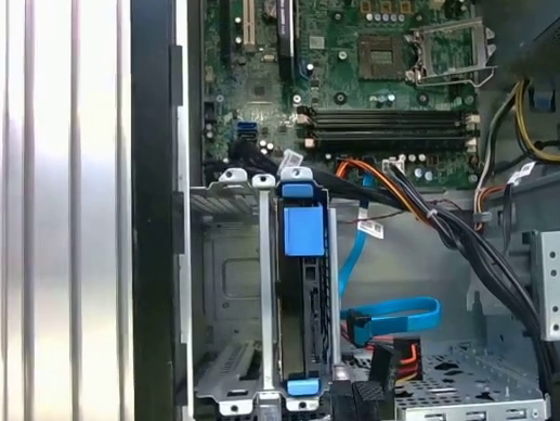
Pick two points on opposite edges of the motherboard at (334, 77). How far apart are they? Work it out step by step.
Actual size: about 24.4 cm
Edge pixels: (204, 77), (485, 79)
Size in the image = sqrt((485 - 204)^2 + (79 - 77)^2) = 281 px
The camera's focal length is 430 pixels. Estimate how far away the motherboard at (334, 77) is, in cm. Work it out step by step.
Depth = focal length * actual size / size in the image = 430 * 24.4 / 281 = 37.3 cm
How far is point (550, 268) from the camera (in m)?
0.239
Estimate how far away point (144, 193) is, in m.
0.210
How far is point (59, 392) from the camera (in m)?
0.367
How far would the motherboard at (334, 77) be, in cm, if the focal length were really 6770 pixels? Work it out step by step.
Depth = focal length * actual size / size in the image = 6770 * 24.4 / 281 = 587.9 cm
